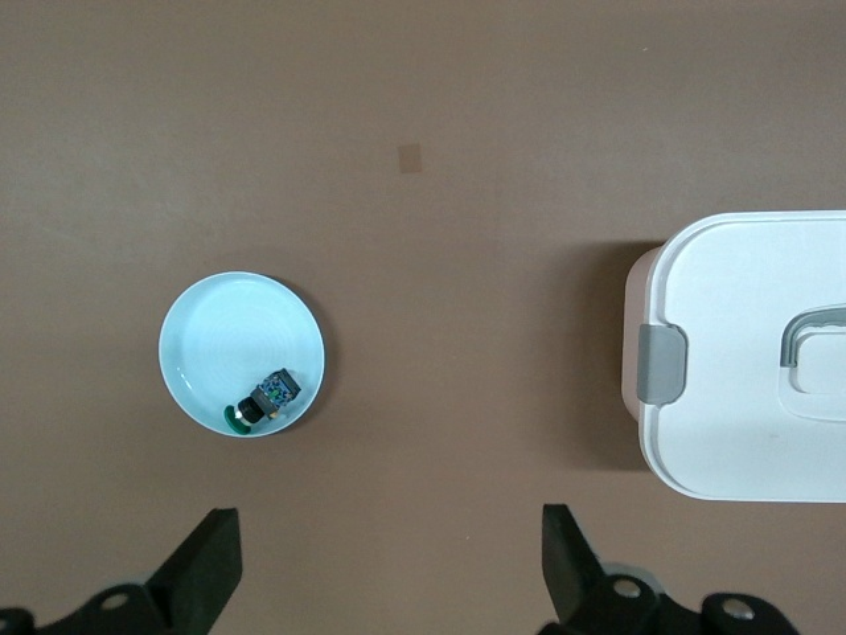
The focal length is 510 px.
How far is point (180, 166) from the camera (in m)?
0.557
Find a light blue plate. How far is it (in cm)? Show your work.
Position in the image: (239, 327)
Edges: (159, 355), (324, 355)
Size in pixels = 324 − 159 = 165 px
Actual size ≈ 18.4 cm
Depth = focal length × actual size ÷ size in pixels = 510 × 18.4 ÷ 165 = 56.9 cm
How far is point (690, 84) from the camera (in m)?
0.528
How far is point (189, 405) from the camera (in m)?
0.576
